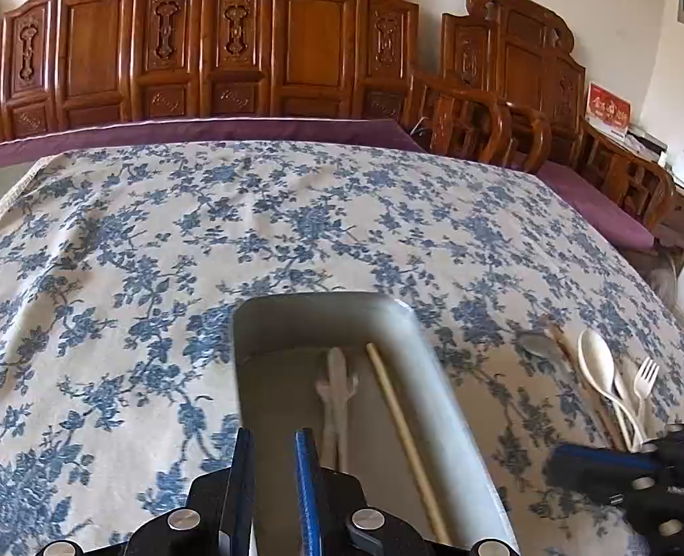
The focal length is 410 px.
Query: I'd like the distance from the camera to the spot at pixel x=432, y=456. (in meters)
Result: Approx. 0.236 meters.
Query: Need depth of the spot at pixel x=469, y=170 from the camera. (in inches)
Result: Approx. 28.7 inches.
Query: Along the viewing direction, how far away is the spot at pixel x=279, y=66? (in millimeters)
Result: Approx. 1167 millimeters.
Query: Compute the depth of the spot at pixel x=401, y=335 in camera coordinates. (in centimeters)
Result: Approx. 28.1 centimeters.
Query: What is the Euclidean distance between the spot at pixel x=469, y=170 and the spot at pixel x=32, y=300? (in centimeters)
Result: Approx. 71.3 centimeters.
